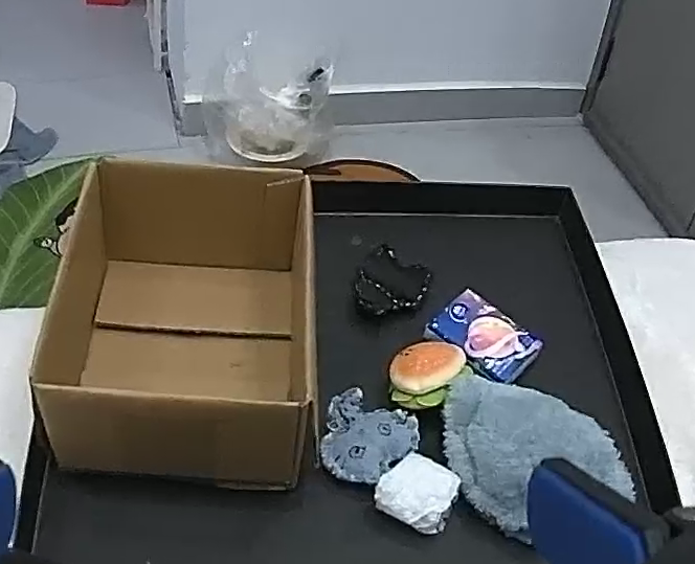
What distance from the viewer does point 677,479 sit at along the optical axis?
1.647 ft

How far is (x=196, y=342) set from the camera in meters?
0.536

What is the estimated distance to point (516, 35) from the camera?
157.5 centimetres

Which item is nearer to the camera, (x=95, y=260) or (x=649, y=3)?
(x=95, y=260)

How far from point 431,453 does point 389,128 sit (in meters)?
1.207

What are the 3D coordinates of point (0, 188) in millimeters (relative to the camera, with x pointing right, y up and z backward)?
(-638, 174, -1330)

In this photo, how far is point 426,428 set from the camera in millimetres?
508

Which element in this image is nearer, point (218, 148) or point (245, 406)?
point (245, 406)

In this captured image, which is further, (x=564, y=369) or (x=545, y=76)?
(x=545, y=76)

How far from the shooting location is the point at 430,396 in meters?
0.500

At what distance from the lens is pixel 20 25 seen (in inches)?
70.37

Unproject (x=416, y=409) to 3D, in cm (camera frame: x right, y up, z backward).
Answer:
(4.7, -8.6, -51.8)

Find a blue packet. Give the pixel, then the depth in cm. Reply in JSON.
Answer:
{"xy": [485, 336], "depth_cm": 55.3}

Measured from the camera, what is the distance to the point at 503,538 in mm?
461

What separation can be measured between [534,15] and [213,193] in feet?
4.033

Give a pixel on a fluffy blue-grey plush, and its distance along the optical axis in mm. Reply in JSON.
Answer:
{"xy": [516, 441], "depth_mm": 454}

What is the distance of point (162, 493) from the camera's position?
456 mm

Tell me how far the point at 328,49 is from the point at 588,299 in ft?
3.315

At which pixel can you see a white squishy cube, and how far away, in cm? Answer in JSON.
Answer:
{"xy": [417, 493], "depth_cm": 45.3}

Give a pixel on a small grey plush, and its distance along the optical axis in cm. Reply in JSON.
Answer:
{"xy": [364, 437], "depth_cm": 48.6}

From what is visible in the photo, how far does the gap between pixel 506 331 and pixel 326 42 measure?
1.052 meters

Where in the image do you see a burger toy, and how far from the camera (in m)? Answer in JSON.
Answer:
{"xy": [427, 373], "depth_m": 0.508}

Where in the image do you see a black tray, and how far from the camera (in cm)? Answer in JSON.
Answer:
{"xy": [591, 275], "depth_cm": 61.5}
